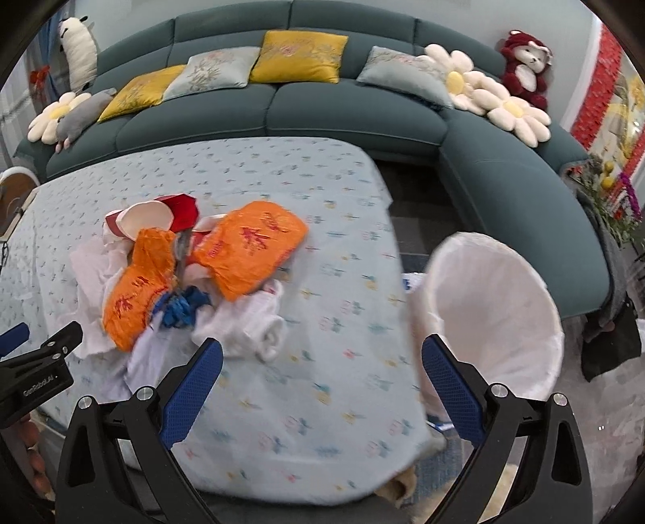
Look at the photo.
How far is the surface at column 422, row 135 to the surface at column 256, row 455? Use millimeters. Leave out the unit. 1028
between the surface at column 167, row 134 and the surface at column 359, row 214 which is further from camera surface at column 167, row 134
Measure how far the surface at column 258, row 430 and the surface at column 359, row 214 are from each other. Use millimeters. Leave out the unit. 296
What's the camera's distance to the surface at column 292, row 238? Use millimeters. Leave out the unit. 279
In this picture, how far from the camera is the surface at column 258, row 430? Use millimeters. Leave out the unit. 187
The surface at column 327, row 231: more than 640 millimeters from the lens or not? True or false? false
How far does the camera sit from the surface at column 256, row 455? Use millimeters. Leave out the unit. 172
